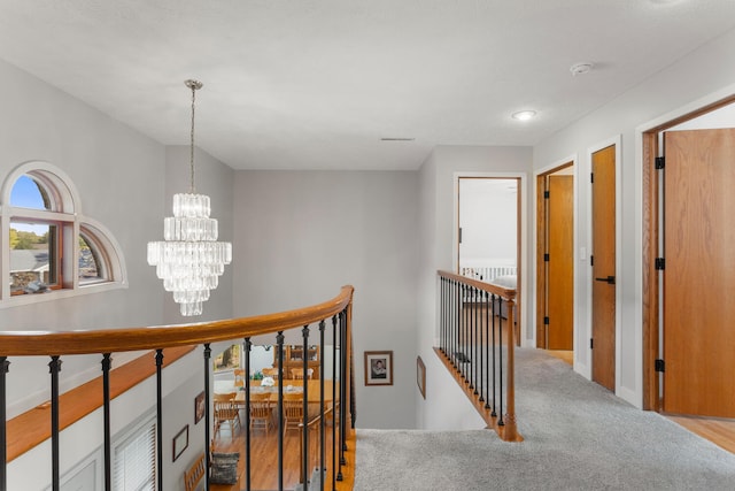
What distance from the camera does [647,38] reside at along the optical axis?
94.6 inches

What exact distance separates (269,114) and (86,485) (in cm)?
396

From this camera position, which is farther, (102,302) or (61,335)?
(102,302)

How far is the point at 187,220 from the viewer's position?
3305mm

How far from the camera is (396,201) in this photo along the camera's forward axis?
22.7 ft

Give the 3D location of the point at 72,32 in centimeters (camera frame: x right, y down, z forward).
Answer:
(-175, -126, 235)

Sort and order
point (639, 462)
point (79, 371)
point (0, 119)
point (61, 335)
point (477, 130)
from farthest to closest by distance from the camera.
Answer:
point (477, 130), point (79, 371), point (0, 119), point (639, 462), point (61, 335)

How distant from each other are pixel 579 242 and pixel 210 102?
371 centimetres

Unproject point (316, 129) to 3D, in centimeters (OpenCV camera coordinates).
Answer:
(-56, -126, 430)

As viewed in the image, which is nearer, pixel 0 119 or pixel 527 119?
pixel 0 119

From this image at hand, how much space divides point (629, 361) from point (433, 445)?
180 cm

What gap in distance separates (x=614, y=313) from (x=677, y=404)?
0.75 metres

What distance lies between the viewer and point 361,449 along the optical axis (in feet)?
7.93

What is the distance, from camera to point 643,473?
7.14ft

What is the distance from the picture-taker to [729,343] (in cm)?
277

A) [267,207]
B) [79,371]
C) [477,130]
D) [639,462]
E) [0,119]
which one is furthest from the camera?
[267,207]

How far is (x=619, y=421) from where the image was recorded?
2783 mm

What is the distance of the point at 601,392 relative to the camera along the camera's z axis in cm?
334

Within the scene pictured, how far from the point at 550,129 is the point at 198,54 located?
3507 mm

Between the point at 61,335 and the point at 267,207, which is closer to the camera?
the point at 61,335

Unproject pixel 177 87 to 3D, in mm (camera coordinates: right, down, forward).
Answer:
(-1514, -1253, 3152)

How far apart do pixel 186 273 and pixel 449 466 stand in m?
2.40

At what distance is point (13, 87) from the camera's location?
9.13ft
